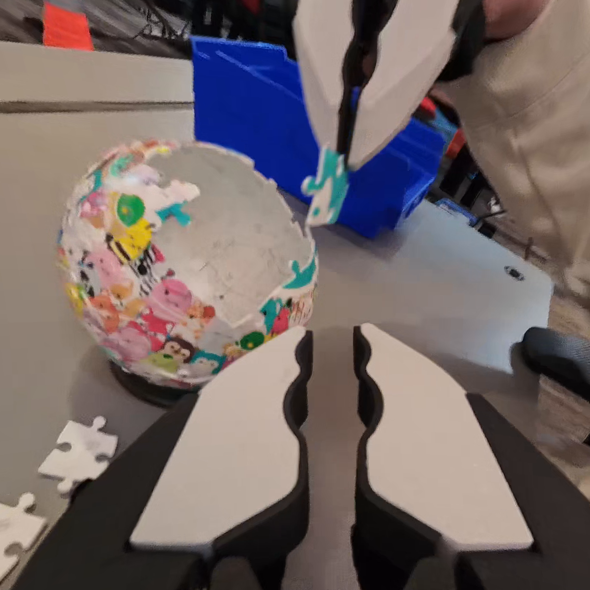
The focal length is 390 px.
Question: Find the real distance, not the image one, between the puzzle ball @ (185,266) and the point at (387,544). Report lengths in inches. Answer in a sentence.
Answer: They're about 5 inches apart.

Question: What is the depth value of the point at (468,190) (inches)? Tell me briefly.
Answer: 94 inches from the camera.

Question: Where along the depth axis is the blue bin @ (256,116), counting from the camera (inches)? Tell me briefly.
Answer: About 19 inches.

